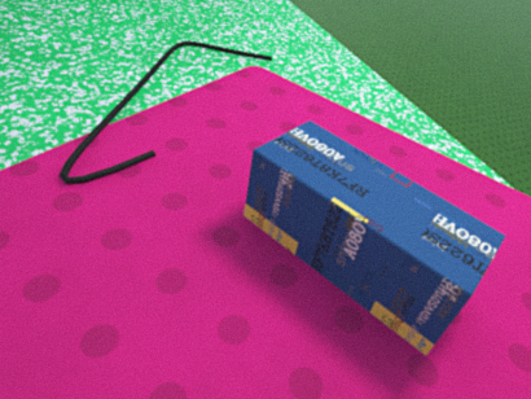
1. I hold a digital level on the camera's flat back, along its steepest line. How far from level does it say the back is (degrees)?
47
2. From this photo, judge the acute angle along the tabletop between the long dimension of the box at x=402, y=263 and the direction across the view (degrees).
43
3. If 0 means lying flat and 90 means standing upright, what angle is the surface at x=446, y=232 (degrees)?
0
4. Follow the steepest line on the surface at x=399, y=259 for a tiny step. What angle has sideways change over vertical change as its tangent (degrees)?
0
